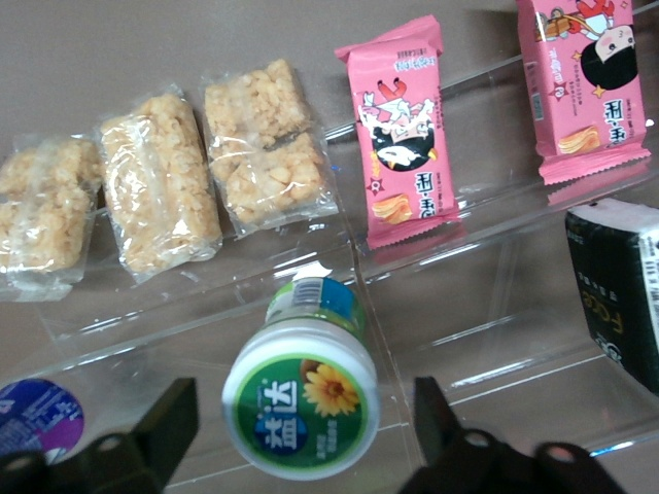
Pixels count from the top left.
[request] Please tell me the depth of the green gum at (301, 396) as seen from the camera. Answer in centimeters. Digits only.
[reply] 13.1
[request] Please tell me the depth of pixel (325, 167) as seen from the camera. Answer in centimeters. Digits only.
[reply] 24.2
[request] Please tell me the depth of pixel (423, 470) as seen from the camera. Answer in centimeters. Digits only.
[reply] 8.0
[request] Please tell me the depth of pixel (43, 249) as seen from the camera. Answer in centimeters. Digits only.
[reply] 24.0
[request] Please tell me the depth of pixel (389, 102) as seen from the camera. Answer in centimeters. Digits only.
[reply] 21.2
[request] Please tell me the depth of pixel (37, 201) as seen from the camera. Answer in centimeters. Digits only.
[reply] 24.9
